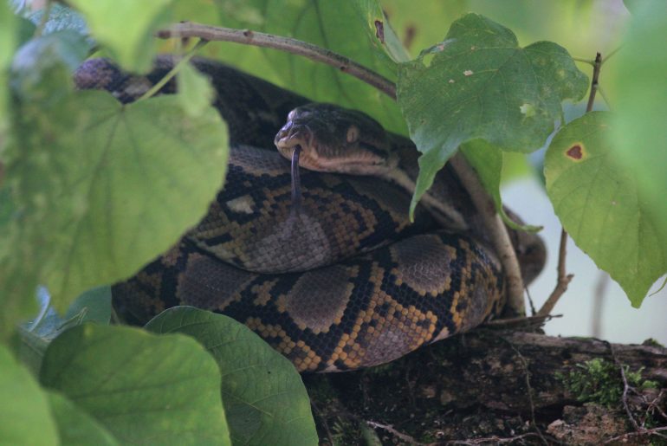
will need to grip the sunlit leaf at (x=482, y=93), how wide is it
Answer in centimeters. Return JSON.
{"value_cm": 12.9}
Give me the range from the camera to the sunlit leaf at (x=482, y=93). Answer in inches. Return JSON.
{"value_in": 27.9}
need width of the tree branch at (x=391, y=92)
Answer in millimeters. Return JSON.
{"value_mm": 11}
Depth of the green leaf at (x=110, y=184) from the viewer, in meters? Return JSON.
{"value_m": 0.605}
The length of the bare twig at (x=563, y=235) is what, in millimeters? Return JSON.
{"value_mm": 260}
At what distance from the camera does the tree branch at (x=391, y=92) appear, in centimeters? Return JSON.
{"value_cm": 85.1}
